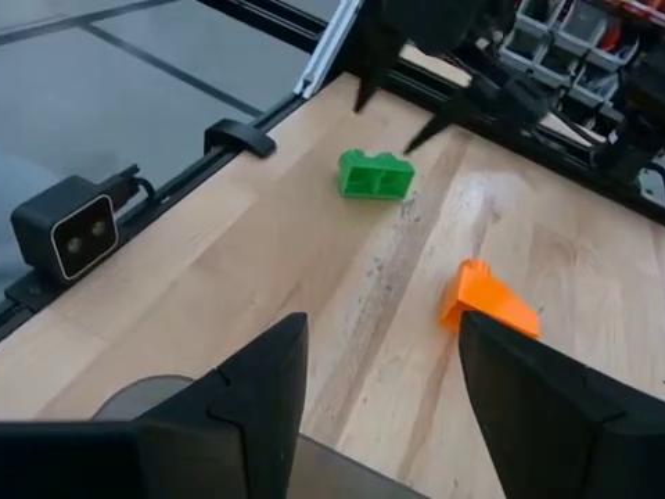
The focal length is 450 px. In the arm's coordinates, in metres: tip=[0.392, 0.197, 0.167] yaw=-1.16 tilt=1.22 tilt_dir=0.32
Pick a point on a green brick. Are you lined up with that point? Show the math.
Green brick: at (377, 172)
Spot straight below the gripper: (308, 479)
Error right in the picture ~ 0.052 m
Error up in the picture ~ 0.277 m
Picture right, in the arm's axes = (cos(yaw), sin(yaw)) = (cos(-1.16), sin(-1.16)) = (0.399, -0.917)
Picture up, in the arm's axes = (-sin(yaw), cos(yaw)) = (0.917, 0.399)
Move = error right * picture right + error up * picture up = 0.052 * (0.399, -0.917) + 0.277 * (0.917, 0.399) = (0.275, 0.063) m
Target = tip + move = (0.392, 0.197) + (0.275, 0.063) = (0.667, 0.260) m
Distance to move = sqrt(0.275**2 + 0.063**2) = 0.282 m
Lined up (within 0.02 m)? 0.282 >= 0.02, so no
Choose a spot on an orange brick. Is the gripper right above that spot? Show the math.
Orange brick: at (489, 297)
Spot straight below the gripper: (308, 479)
Error right in the picture ~ 0.131 m
Error up in the picture ~ 0.152 m
Picture right, in the arm's axes = (cos(yaw), sin(yaw)) = (cos(-1.16), sin(-1.16)) = (0.399, -0.917)
Picture up, in the arm's axes = (-sin(yaw), cos(yaw)) = (0.917, 0.399)
Move = error right * picture right + error up * picture up = 0.131 * (0.399, -0.917) + 0.152 * (0.917, 0.399) = (0.192, -0.059) m
Target = tip + move = (0.392, 0.197) + (0.192, -0.059) = (0.584, 0.138) m
Distance to move = sqrt(0.192**2 + (-0.059)**2) = 0.201 m
Lined up (within 0.02 m)? 0.201 >= 0.02, so no
